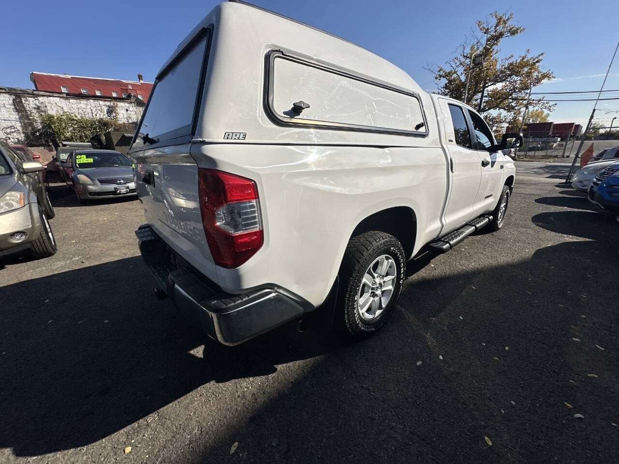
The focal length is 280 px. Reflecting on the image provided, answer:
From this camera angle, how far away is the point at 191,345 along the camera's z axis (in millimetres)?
2271

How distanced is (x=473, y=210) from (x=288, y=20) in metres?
3.20

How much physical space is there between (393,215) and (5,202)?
446 cm

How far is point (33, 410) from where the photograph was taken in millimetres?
1723

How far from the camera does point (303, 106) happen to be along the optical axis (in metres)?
1.54

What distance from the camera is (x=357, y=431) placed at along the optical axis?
1575mm

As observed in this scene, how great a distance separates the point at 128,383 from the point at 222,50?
2200 mm

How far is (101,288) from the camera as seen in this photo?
314cm

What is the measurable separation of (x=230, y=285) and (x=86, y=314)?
2.22 metres

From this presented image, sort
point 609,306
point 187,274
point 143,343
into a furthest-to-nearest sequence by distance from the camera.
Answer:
point 609,306, point 143,343, point 187,274

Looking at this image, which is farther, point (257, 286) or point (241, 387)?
point (241, 387)

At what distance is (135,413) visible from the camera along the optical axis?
5.60 feet

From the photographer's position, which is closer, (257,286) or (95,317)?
(257,286)

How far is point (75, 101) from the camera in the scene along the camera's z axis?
16219 mm

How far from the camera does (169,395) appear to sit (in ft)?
5.98

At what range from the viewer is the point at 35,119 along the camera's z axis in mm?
15008

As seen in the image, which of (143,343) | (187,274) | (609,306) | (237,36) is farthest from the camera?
(609,306)

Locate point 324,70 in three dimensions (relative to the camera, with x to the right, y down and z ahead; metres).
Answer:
(0.10, -1.03, 1.76)

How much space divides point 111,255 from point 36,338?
1897 millimetres

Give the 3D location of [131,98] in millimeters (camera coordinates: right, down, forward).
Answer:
(-11568, -8680, 17875)

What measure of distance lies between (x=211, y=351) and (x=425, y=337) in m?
1.76

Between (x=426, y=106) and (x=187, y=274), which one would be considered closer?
(x=187, y=274)

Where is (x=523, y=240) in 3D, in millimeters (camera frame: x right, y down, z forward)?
(3541, 140, 4547)
